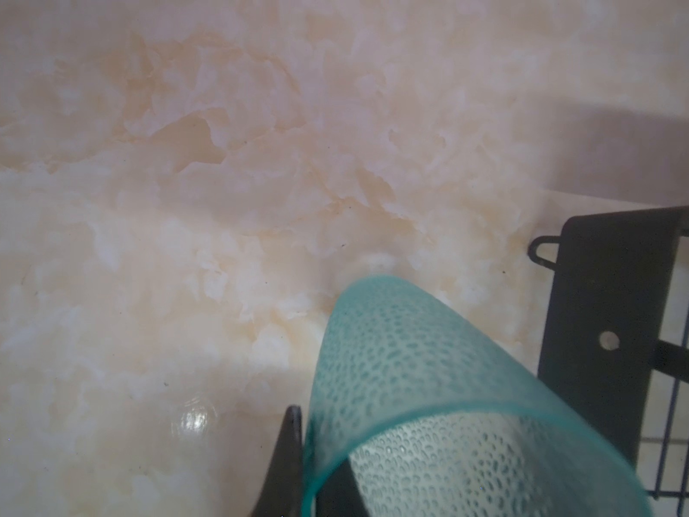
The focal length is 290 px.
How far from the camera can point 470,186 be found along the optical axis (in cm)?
19.4

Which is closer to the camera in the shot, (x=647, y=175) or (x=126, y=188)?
(x=126, y=188)

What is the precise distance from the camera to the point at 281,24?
0.542ft

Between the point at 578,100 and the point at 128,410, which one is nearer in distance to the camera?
the point at 128,410

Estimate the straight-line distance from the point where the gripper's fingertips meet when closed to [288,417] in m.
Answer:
0.011

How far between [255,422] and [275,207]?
12.9 centimetres

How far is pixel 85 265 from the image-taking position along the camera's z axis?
0.153m

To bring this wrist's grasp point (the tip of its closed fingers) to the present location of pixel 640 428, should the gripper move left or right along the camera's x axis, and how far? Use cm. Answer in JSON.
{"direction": "right", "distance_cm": 13.4}

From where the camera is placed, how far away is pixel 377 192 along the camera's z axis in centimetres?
18.3

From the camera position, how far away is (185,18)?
155mm

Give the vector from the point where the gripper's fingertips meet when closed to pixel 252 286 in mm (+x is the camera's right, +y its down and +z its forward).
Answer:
(-45, -35, 80)

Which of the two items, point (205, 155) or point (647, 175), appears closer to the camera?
point (205, 155)

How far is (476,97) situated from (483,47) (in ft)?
0.091

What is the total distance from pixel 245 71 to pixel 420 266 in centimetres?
15.3

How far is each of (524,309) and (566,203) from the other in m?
0.069

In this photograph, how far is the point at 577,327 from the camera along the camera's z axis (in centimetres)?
16.6

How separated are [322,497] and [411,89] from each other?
193 mm

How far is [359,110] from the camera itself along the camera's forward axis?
17.7 cm

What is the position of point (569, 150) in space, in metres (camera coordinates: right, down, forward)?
(0.141, -0.064, 0.204)

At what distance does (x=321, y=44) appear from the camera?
0.170m

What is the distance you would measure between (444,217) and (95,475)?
269 millimetres

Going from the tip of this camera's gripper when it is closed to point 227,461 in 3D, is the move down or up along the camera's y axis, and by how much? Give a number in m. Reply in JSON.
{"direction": "down", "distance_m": 0.072}

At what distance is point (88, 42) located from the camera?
0.146 m

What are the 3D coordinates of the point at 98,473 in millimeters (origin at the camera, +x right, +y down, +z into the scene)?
(-156, 128, 163)

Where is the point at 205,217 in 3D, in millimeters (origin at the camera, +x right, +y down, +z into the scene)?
(-84, -23, 165)
